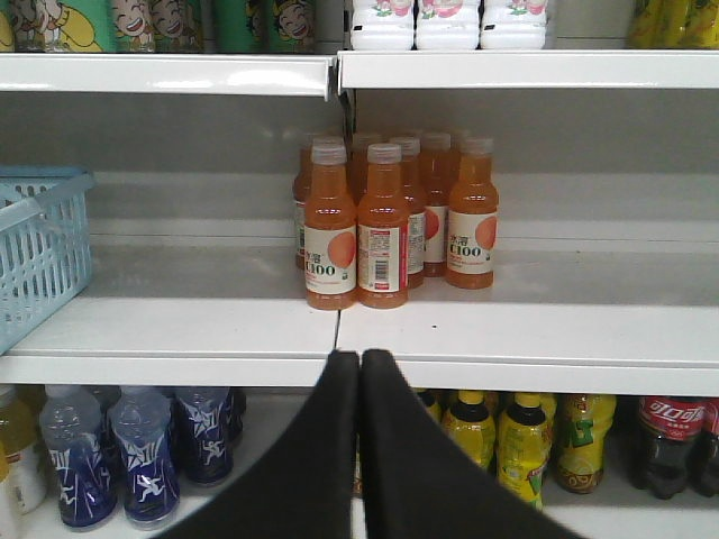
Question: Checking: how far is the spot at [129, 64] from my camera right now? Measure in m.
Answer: 0.472

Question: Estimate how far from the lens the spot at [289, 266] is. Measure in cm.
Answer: 81.3

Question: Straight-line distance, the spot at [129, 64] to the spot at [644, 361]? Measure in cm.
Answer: 56.2

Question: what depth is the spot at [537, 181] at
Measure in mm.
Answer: 855

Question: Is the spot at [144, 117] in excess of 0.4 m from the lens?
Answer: Yes

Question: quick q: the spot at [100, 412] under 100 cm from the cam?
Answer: Yes

